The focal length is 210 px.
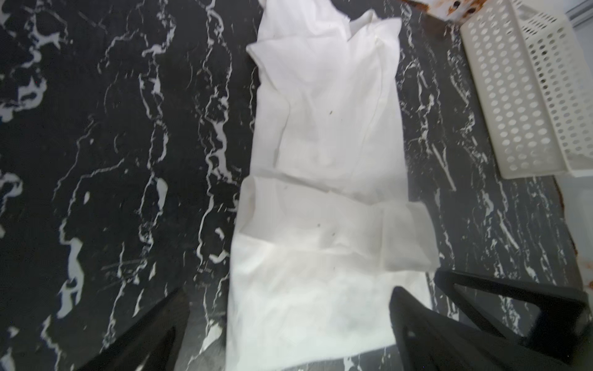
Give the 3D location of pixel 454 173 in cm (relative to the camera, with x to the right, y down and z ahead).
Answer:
(27.0, -1.1, 34.0)

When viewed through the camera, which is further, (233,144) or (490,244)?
(490,244)

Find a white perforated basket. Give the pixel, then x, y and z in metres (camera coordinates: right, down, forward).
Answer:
(530, 96), at (0.393, -0.129, 0.339)

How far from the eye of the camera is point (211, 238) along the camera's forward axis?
197mm

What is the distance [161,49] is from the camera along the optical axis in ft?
0.70

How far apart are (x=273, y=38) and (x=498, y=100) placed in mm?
421

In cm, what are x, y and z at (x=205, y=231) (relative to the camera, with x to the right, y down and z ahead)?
(-8.0, 4.4, 19.7)

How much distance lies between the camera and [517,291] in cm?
13.9

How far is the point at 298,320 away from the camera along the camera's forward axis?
8.10 inches

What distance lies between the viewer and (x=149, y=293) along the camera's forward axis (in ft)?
0.57

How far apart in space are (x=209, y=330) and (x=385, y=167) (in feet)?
0.88

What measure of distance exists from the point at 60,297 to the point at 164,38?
0.23 m

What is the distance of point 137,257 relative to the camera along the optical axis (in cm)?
17.5

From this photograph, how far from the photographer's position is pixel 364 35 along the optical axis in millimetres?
296

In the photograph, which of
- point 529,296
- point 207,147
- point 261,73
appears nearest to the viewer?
point 529,296

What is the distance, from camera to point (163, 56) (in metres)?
0.21

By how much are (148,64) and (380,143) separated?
0.29m

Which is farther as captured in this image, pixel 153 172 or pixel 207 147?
pixel 207 147
